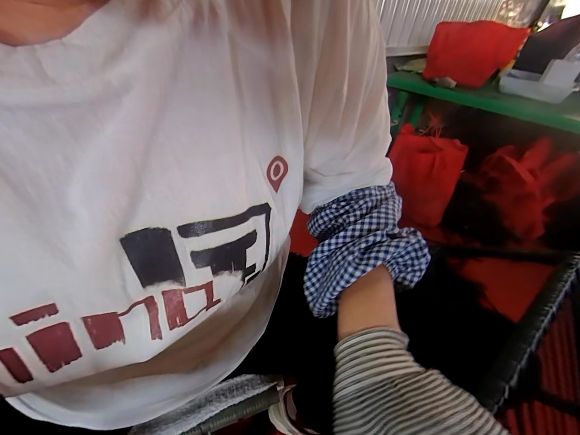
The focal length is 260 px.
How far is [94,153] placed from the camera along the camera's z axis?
0.137 meters

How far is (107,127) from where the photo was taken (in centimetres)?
13.7

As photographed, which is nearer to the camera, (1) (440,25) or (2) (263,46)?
(2) (263,46)

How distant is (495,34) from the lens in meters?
1.056

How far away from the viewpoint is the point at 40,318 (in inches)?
5.85

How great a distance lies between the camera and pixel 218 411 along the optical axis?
36.2 cm

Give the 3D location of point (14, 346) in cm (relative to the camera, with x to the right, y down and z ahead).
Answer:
(-15.7, 7.3, 14.6)

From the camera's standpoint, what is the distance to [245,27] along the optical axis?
6.09 inches

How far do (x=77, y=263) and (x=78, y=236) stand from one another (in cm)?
1.5

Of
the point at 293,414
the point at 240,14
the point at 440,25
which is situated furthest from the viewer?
the point at 440,25

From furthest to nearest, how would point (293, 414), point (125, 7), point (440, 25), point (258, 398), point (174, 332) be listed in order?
point (440, 25)
point (293, 414)
point (258, 398)
point (174, 332)
point (125, 7)

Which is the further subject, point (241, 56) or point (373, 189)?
point (373, 189)

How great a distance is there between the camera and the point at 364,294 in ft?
0.818

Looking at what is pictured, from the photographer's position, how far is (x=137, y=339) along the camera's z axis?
188mm

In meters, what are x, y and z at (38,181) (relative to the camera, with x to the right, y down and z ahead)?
(-0.127, -0.018, 0.130)

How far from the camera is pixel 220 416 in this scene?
0.361 m

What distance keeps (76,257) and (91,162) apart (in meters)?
0.052

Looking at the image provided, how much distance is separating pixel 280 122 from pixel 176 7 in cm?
8.3

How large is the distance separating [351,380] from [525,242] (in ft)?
4.086

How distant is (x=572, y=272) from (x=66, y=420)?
0.563 m

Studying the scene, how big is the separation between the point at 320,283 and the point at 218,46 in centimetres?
23.8

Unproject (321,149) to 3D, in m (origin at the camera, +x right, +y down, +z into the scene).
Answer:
(0.028, -0.061, 0.229)

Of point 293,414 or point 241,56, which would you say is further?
point 293,414
